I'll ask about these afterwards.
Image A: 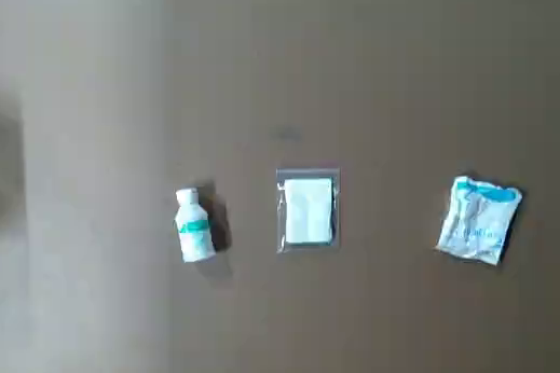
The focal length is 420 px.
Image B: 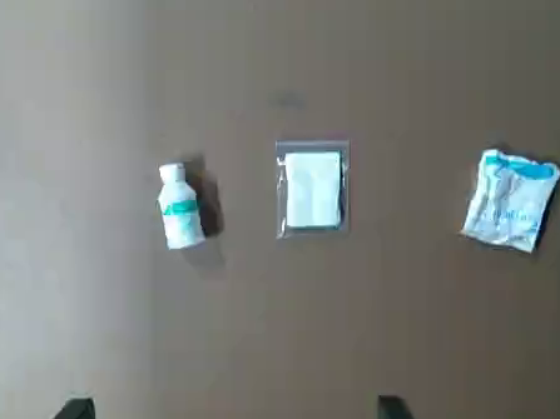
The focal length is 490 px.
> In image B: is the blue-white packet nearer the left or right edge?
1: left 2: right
2
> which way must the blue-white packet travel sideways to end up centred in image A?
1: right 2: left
2
